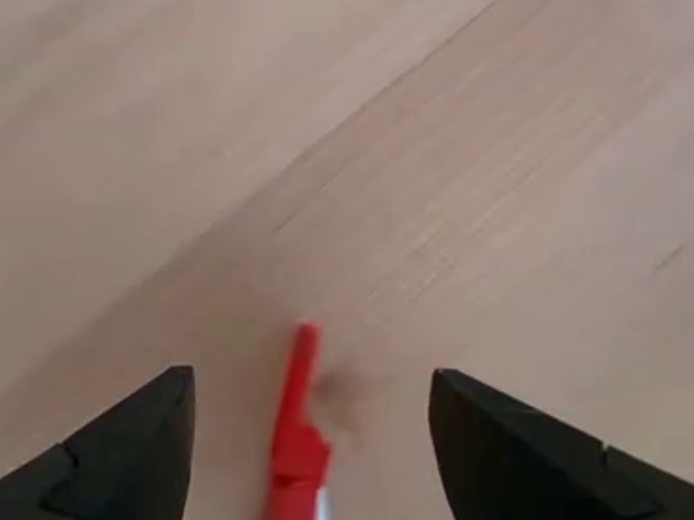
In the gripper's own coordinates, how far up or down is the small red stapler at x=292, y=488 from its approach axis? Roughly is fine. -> Go 4 centimetres down.
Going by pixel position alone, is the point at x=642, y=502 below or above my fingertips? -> In the photo, the point at x=642, y=502 is below the fingertips.
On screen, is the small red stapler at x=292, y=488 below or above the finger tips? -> The small red stapler at x=292, y=488 appears below the finger tips in the image.
